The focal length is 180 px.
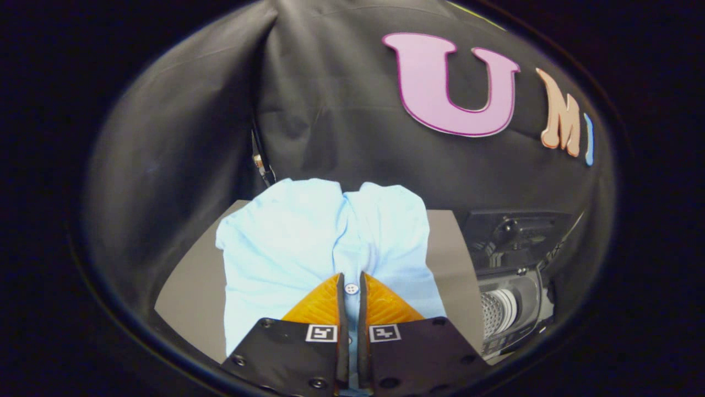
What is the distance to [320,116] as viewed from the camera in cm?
31.6

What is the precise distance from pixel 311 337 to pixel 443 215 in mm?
221

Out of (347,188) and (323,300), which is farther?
(347,188)

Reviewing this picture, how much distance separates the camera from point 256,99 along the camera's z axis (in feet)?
0.865

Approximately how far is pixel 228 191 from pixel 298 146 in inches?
7.11

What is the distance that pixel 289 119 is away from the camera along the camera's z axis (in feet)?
1.010

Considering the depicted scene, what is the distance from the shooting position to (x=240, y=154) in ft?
0.994

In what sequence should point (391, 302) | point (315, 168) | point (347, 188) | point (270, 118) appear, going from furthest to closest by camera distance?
1. point (347, 188)
2. point (315, 168)
3. point (270, 118)
4. point (391, 302)

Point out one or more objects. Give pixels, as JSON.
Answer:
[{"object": "grey table", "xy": [193, 286]}]

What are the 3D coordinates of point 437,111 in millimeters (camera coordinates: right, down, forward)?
(168, -225, 300)

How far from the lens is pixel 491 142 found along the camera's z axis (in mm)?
309

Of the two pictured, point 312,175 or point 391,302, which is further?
point 312,175

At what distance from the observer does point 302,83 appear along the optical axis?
0.260 meters

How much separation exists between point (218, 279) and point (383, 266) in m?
0.176

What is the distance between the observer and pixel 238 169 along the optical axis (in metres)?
0.306

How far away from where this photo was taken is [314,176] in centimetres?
40.6

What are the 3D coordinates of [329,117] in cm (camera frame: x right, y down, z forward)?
(-5.6, -20.9, 32.6)

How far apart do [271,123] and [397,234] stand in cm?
34.4
